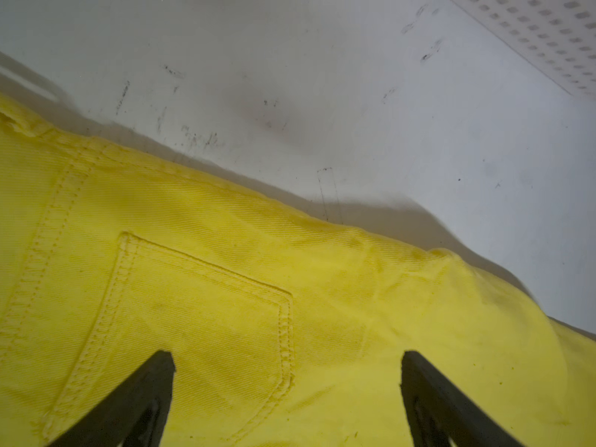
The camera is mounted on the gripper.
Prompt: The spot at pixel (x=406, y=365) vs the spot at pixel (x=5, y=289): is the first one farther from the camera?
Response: No

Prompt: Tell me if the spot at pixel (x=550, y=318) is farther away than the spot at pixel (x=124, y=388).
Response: Yes

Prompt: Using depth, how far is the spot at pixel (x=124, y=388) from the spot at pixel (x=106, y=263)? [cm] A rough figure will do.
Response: ~10 cm

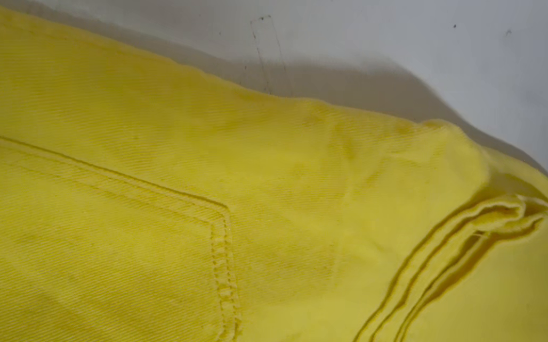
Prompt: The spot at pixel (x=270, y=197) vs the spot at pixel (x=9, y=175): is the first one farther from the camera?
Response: Yes

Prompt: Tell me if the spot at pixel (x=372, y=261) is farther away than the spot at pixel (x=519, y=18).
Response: No

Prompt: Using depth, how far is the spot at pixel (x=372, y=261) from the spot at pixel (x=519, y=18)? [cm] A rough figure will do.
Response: ~17 cm

